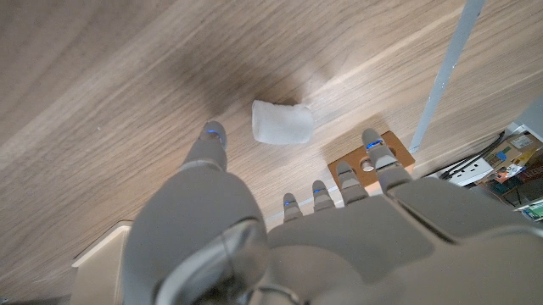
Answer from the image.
Length of the bandage located at <282, 123> (longest side)?
5.7 centimetres.
How far does the bandage located at <282, 123> lie from the point of view of this shot?
15.9 centimetres, roughly.
